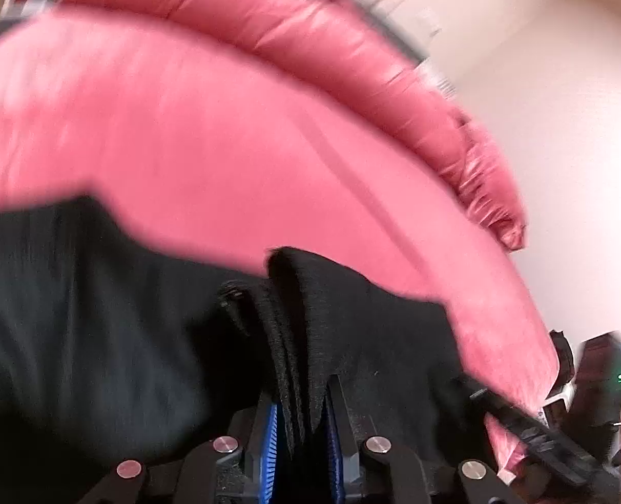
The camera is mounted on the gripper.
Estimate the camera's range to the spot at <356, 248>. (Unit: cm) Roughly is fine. 31 cm
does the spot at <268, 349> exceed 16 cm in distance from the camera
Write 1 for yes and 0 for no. 0
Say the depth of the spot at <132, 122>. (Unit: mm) 228 mm
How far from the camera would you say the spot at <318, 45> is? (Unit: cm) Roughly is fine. 53 cm
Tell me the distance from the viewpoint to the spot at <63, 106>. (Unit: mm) 191 mm
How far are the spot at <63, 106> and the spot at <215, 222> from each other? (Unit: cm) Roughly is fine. 19 cm
